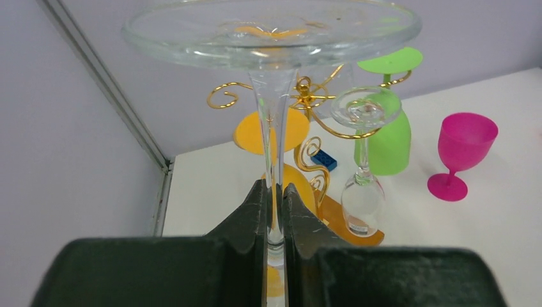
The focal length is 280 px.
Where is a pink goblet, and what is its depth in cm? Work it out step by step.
Position in the image: (469, 131)
Edges: (436, 196), (477, 113)
Size in the image = sqrt((477 - 436)^2 + (196 - 113)^2) = 93 px
True size: about 18.2 cm
Depth = focal length * true size / size in the image = 280 * 18.2 / 93 = 54.8 cm
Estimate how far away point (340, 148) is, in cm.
72.1
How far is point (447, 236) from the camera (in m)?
0.51
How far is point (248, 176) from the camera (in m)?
0.71
